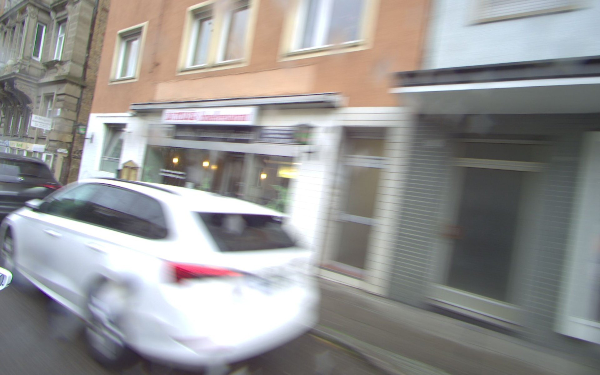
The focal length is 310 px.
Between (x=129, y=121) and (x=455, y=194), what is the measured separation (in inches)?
396

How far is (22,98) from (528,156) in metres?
22.0

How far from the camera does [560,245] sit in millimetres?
3901

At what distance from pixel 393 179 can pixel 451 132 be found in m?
1.11

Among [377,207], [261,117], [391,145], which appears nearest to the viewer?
[391,145]

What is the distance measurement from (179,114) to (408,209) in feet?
21.1

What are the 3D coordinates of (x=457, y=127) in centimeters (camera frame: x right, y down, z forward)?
(237, -100, 471)

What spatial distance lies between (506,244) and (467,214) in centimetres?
64

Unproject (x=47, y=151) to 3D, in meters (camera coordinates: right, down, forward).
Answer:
(-11.15, -1.88, 13.52)

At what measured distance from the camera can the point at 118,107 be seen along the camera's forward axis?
1090 centimetres

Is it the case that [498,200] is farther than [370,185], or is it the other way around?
[370,185]

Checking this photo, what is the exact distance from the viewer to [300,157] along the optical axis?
247 inches

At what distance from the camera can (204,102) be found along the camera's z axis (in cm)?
777

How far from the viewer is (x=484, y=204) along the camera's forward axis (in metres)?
4.66

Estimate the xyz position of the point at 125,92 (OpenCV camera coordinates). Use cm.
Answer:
(-609, -344, 1069)

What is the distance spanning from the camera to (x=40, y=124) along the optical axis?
1362 cm

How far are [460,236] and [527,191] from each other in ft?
3.54

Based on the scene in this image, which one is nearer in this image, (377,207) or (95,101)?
(377,207)

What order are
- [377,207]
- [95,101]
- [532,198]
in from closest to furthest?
[532,198] < [377,207] < [95,101]

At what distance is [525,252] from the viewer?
14.2ft

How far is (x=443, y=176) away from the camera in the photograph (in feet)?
15.5

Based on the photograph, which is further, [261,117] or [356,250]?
[261,117]

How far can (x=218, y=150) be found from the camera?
7947 millimetres
